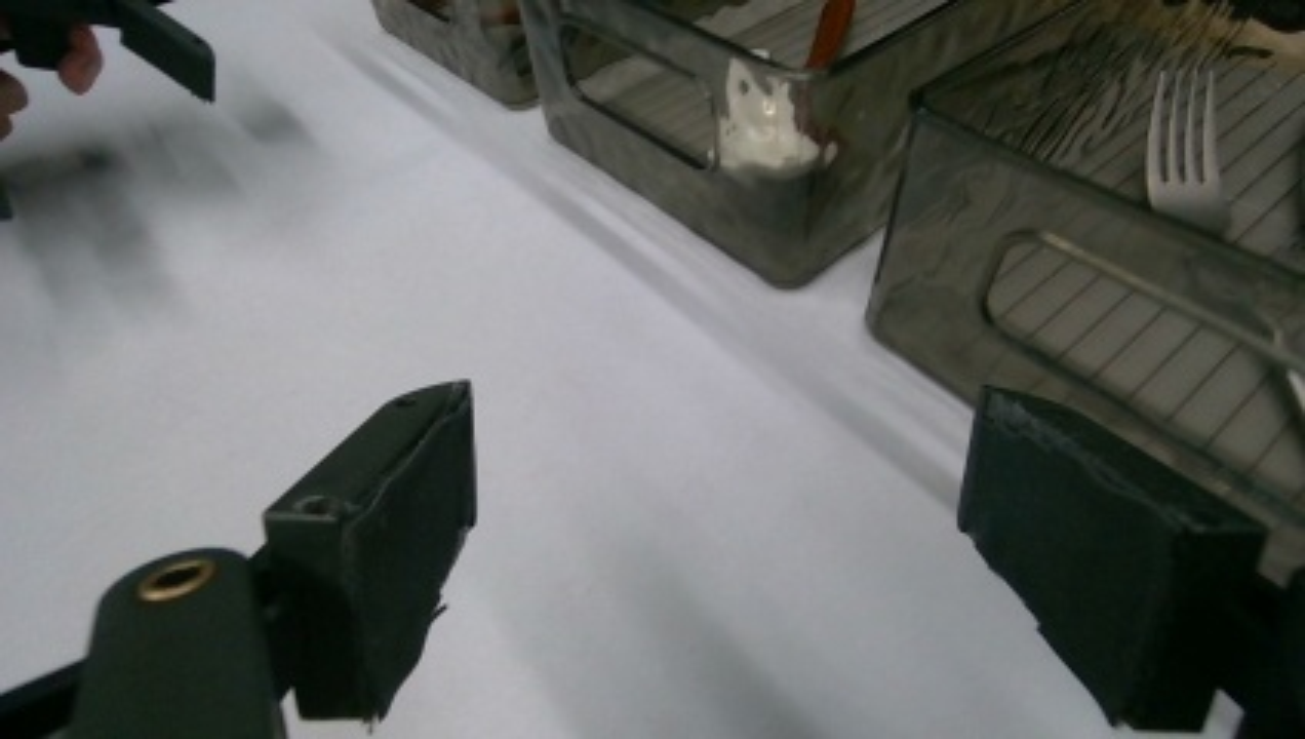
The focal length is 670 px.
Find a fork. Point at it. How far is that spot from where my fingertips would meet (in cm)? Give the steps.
Where the fingertips would meet: at (705, 408), depth ≈ 11.2 cm
Fork: at (1183, 183), depth ≈ 23.9 cm
Forward = object depth - fingertip depth = 23.9 - 11.2 = 12.7 cm
Right of the fingertips ≈ 18.3 cm
Down from the fingertips ≈ -7.4 cm
Distance = √(forward² + right² + down²) = √(12.7² + 18.3² + (-7.4)²) = 23.5 cm
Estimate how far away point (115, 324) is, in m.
0.250
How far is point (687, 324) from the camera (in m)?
0.221
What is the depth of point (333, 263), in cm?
26.0
